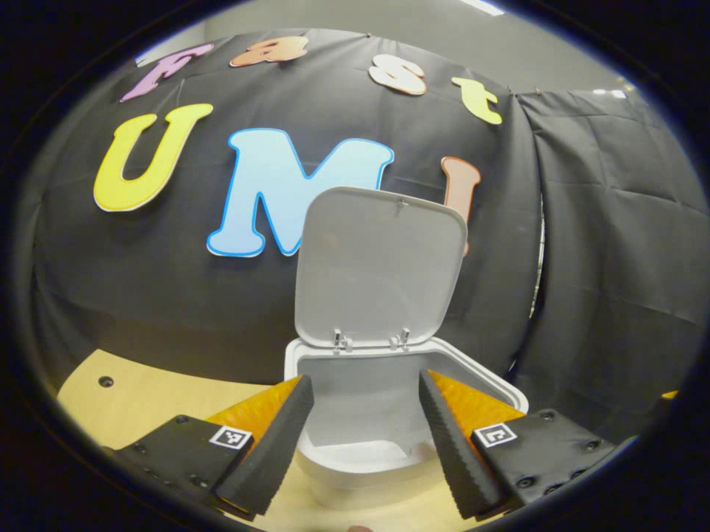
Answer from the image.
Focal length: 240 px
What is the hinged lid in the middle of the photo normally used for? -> Covering the container
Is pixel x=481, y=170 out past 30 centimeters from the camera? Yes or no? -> Yes.
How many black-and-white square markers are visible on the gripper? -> Two
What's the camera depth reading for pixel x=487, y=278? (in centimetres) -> 67.7
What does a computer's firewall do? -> It monitors network traffic and blocks connections that aren't allowed.
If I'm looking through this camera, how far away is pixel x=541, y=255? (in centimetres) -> 73.8
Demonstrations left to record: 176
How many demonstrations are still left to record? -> There are 176 demonstrations left to record.
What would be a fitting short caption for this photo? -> Gripper reaching toward an open bin
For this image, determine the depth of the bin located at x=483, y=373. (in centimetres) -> 20.7
